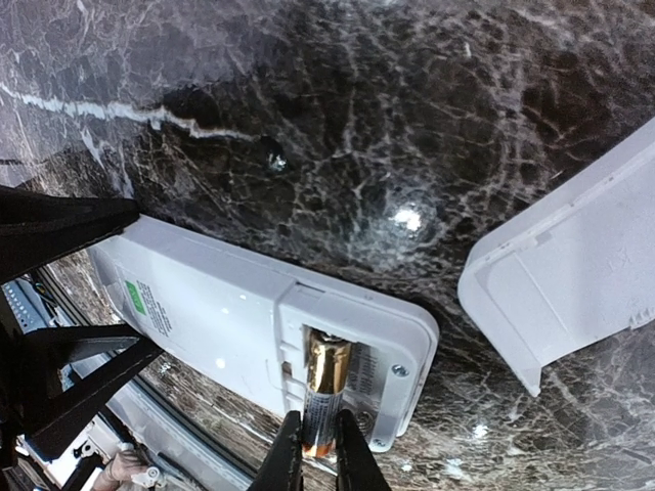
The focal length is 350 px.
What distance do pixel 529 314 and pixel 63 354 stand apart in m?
0.182

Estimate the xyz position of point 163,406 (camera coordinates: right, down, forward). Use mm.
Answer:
(-141, 146, 276)

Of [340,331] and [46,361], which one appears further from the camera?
[46,361]

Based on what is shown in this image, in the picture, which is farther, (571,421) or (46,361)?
(46,361)

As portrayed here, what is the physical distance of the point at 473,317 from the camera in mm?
59

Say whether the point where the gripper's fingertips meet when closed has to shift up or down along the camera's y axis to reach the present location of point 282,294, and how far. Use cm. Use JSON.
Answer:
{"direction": "up", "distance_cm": 4.1}

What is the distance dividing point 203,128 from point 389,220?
0.170 ft

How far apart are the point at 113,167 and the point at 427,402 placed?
13.6cm

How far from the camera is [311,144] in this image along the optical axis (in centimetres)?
7.1

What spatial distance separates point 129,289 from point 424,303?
0.333 feet

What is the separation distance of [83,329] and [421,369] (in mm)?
147

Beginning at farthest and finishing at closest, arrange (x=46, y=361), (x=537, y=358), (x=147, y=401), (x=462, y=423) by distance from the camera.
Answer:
(x=147, y=401) > (x=46, y=361) > (x=462, y=423) > (x=537, y=358)

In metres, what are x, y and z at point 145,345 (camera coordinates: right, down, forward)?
(-0.073, 0.042, 0.132)

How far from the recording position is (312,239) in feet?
0.275

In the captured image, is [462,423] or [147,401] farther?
[147,401]

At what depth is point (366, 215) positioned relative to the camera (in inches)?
2.87

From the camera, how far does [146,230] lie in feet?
0.340

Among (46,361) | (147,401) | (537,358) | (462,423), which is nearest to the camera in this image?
(537,358)

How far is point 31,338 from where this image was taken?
125 millimetres

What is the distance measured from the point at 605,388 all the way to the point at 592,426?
0.017 meters

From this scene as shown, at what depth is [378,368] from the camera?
0.081 m

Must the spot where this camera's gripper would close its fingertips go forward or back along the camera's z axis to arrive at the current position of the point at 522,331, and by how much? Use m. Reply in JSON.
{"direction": "back", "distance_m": 0.029}

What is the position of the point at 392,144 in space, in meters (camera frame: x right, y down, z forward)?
(0.014, -0.019, 0.062)

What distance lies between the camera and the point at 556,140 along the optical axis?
0.046 metres

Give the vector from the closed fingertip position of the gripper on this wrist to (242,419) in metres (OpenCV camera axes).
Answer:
(-0.043, 0.046, 0.085)

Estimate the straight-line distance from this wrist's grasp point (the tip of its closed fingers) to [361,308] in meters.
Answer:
0.043

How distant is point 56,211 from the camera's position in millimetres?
101
